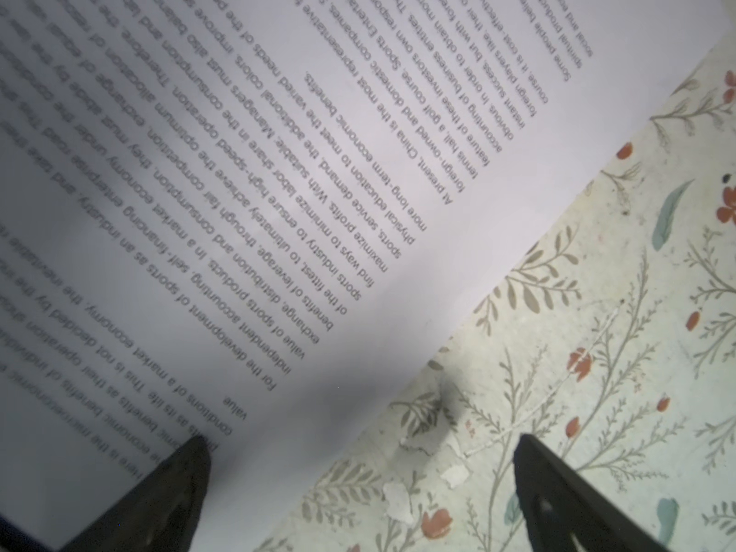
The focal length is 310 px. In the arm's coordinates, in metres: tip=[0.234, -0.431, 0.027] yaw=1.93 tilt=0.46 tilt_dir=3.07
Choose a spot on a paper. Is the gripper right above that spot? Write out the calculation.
Paper: pixel (232, 196)
Spot straight below the gripper: (350, 432)
Error right in the image ~ -0.036 m
Error up in the image ~ 0.073 m
Image right, in the arm's axes = (cos(yaw), sin(yaw)) = (cos(1.93), sin(1.93)) = (-0.352, 0.936)
Image up, in the arm's axes = (-sin(yaw), cos(yaw)) = (-0.936, -0.352)
Move = error right * image right + error up * image up = -0.036 * (-0.352, 0.936) + 0.073 * (-0.936, -0.352) = (-0.056, -0.059) m
Goal = tip + move = (0.234, -0.431) + (-0.056, -0.059) = (0.178, -0.490) m
Length of the move = sqrt((-0.056)**2 + (-0.059)**2) = 0.081 m
Lined up (within 0.02 m)? 0.081 >= 0.02, so no
